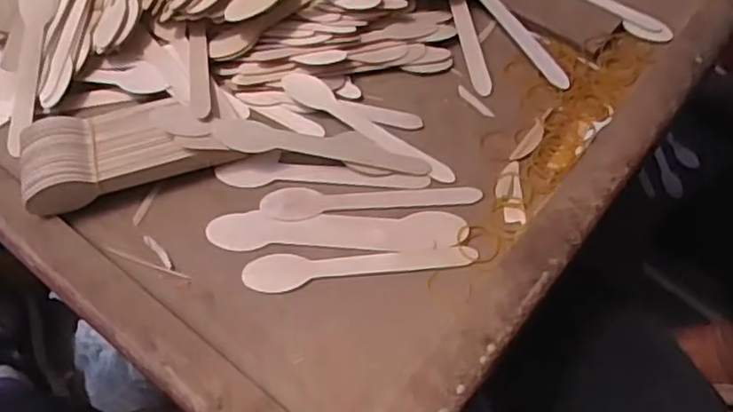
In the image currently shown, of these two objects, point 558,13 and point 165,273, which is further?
point 558,13

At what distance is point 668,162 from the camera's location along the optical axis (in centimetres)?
104.2

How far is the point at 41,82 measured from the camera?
532 millimetres

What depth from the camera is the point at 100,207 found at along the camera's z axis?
18.95 inches

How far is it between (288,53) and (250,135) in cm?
9.0

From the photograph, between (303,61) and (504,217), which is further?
(303,61)

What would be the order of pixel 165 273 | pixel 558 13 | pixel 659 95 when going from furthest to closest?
pixel 558 13 > pixel 659 95 > pixel 165 273

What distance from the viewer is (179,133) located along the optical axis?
1.579 ft

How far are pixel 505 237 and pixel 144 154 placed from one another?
10.26 inches

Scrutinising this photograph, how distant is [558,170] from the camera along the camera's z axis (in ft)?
1.601

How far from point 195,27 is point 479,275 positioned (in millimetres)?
308

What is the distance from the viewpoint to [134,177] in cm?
47.1

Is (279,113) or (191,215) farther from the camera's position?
(279,113)

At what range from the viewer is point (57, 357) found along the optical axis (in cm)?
84.7

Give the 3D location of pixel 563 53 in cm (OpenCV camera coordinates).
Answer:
(16.2, -12.5, 55.0)

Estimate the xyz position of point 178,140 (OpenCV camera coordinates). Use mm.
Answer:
(-135, -47, 479)

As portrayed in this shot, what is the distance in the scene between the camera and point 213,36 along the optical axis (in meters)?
0.547

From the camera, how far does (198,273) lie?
0.453 meters

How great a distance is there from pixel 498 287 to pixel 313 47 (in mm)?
248

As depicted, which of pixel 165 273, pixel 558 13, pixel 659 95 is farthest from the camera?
pixel 558 13

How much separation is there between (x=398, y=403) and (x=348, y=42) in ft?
0.971

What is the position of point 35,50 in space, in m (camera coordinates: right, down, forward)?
(-0.267, -0.125, 0.537)

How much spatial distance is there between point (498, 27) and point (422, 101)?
0.328ft
